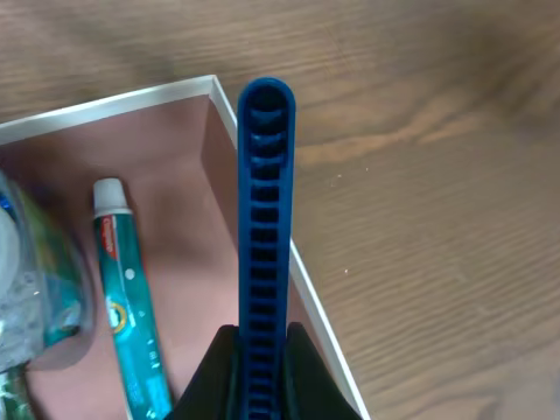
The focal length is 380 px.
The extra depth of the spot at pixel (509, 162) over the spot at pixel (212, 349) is 23.8 cm.
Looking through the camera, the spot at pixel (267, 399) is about 8.5 cm away.
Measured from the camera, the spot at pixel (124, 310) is 19.1 cm away.
